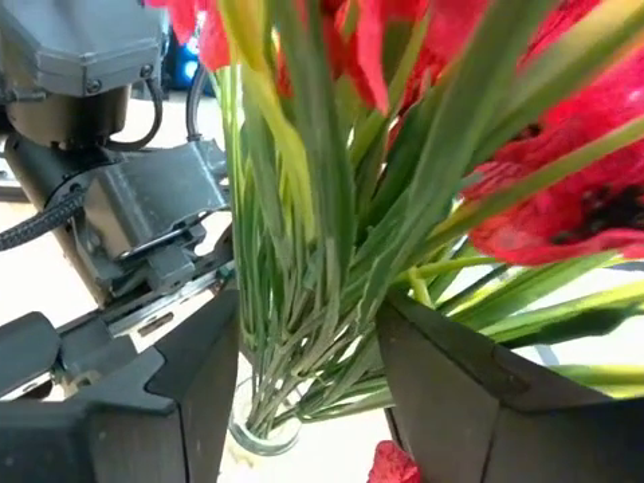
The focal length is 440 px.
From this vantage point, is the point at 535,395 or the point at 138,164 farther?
the point at 138,164

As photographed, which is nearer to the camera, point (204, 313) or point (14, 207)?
point (204, 313)

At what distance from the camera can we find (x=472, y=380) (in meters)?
0.066

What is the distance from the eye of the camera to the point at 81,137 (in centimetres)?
19.7

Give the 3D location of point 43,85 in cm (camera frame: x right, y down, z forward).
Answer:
(-11.3, -6.3, 16.4)

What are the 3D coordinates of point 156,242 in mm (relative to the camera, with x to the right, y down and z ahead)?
(-76, 0, 193)

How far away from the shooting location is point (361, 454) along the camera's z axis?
328 millimetres

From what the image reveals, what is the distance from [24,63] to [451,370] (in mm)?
190

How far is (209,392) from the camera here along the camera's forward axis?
0.073 metres

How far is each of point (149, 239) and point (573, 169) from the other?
14.2cm

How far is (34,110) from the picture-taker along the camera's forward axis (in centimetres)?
18.1

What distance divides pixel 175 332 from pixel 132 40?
15.0 cm

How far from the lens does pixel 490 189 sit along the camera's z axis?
0.279 ft

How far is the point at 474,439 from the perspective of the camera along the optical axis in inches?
2.64

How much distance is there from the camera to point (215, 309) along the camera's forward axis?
0.295 feet

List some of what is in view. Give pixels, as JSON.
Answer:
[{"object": "green stalks", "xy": [301, 255]}]

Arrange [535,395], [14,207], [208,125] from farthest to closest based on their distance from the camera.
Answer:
[208,125]
[14,207]
[535,395]

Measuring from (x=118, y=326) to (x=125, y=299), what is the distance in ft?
0.041
